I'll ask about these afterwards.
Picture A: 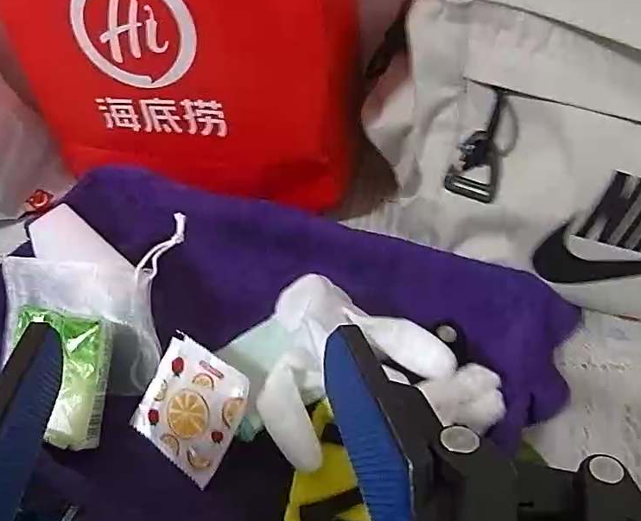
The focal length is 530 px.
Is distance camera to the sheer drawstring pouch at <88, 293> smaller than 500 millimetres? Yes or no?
Yes.
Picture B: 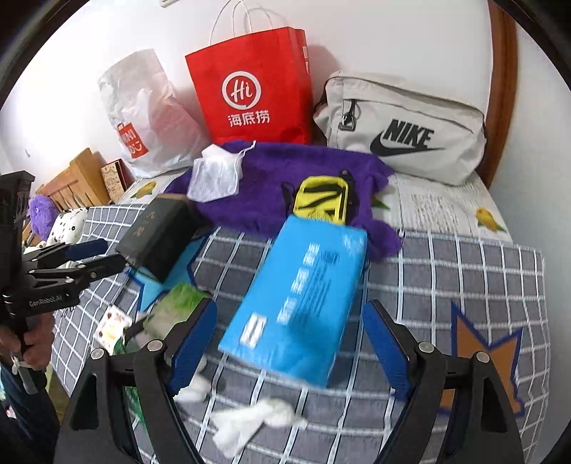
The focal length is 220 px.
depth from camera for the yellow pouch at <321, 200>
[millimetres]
296 millimetres.
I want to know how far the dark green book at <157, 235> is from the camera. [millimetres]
250 millimetres.
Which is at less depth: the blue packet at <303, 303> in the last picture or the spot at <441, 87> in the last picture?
The blue packet at <303, 303> in the last picture.
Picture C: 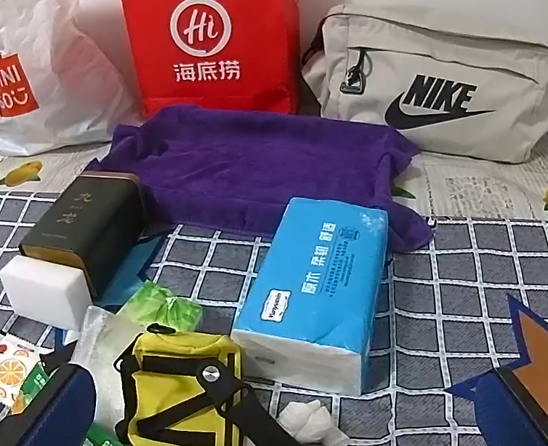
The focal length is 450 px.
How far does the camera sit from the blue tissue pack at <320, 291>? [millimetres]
304 millimetres.
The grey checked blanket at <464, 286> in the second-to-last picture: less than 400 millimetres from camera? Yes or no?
Yes.
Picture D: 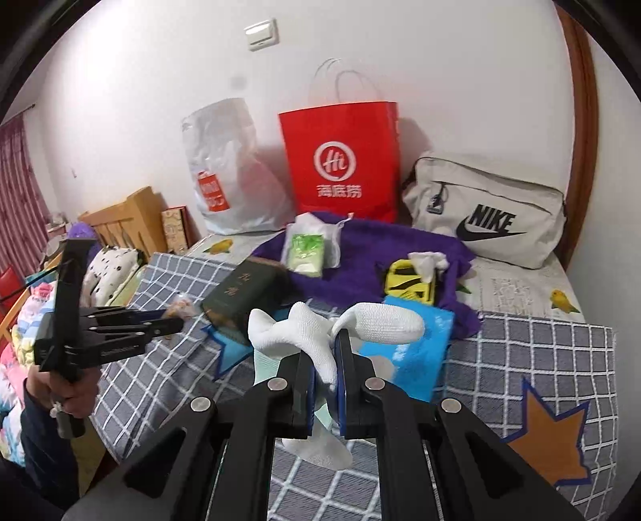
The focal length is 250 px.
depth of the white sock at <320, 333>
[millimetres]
116 millimetres.
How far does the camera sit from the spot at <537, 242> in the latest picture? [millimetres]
337 millimetres.
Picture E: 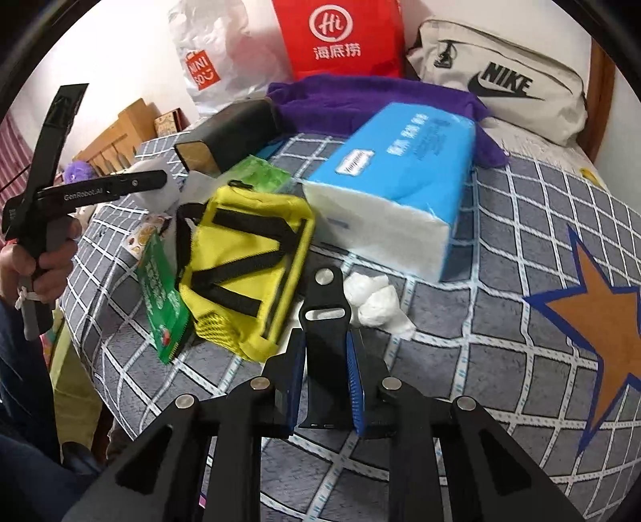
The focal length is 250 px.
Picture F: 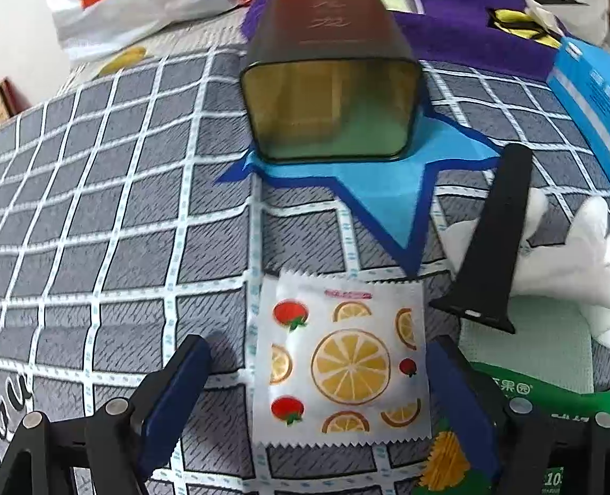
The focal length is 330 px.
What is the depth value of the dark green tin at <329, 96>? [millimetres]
132 millimetres.
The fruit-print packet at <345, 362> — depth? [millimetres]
105 millimetres.
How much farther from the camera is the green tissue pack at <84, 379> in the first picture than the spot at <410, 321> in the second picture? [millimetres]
62 millimetres.
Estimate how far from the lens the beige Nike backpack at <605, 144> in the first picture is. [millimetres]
257 millimetres.
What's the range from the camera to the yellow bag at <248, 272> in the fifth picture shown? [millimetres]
142 millimetres.
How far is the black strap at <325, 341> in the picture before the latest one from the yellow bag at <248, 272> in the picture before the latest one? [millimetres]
62 millimetres.
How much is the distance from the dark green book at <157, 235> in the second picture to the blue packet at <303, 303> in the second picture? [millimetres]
210 millimetres.
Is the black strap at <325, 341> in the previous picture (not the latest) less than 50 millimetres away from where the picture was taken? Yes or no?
No.
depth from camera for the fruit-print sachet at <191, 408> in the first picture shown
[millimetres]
265 millimetres.
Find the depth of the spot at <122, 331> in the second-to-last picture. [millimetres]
160 millimetres.
